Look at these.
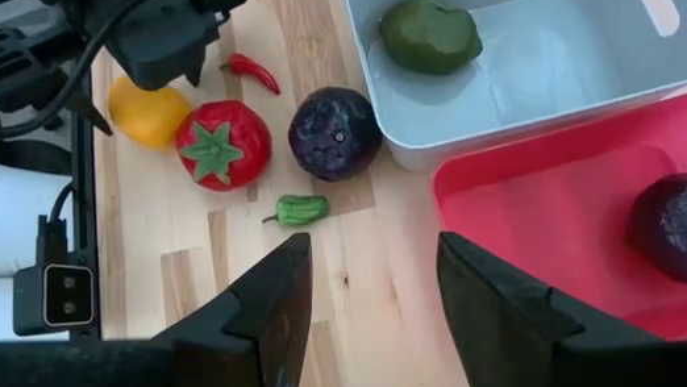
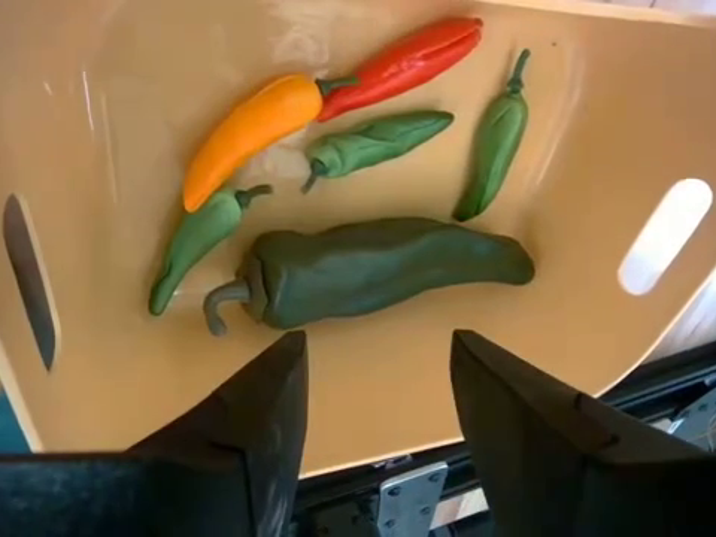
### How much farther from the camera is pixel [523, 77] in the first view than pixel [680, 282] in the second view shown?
0.156 m

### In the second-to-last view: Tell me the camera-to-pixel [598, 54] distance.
0.323 m

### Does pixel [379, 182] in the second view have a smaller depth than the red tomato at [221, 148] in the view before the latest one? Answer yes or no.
Yes

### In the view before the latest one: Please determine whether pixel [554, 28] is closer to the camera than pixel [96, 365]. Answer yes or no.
No

